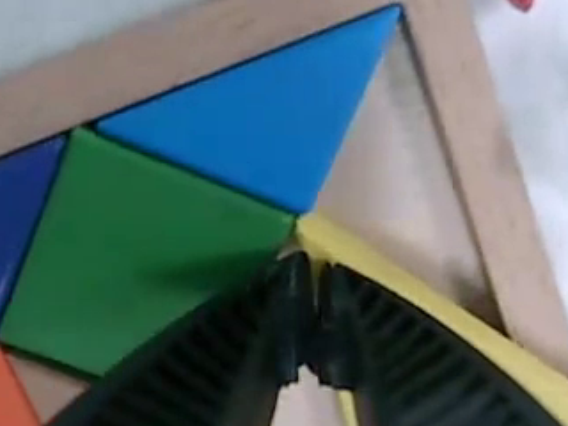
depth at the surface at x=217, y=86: 11.6 cm.
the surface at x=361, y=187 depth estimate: 12.8 cm.
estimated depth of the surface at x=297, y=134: 11.8 cm.
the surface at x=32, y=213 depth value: 12.1 cm.
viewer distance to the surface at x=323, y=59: 11.4 cm.
